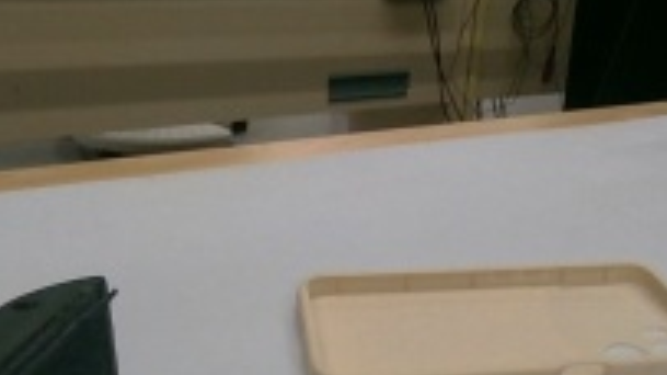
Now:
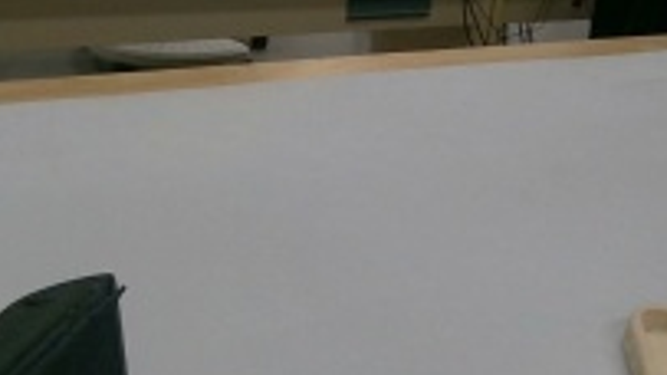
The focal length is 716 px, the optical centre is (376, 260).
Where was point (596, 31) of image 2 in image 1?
[569, 103]
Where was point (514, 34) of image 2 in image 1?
[488, 109]
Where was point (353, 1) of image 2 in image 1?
[333, 84]
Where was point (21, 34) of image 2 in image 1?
[14, 125]
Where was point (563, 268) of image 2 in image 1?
[591, 315]
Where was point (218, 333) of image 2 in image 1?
out of view
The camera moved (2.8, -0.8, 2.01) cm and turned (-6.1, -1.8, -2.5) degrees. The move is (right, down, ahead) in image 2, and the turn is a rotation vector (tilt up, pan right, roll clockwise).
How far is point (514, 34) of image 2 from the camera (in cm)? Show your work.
In image 1: (488, 109)
Lens distortion: small
With the camera's turn undone = (488, 109) rotated by (6.1, 1.8, 2.5) degrees = (523, 32)
Disparity in x = 523 − 514 = 9 px, too small to triangulate
Depth ≈ 179.7 cm
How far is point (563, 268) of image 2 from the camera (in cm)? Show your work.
In image 1: (591, 315)
Lens distortion: small
With the camera's turn undone = (591, 315) rotated by (6.1, 1.8, 2.5) degrees = (614, 249)
Disparity in x = 614 − 563 = 51 px
Pixels from centre = 614 − 376 = 238 px
Depth = (focal length × move right − pixels from centre × move ahead) ÷ disparity = (716 × 2.8 − 238 × 2.01) ÷ 51 = (2004.8 − 478.38) ÷ 51 = 1526.42 ÷ 51 = 29.9 cm
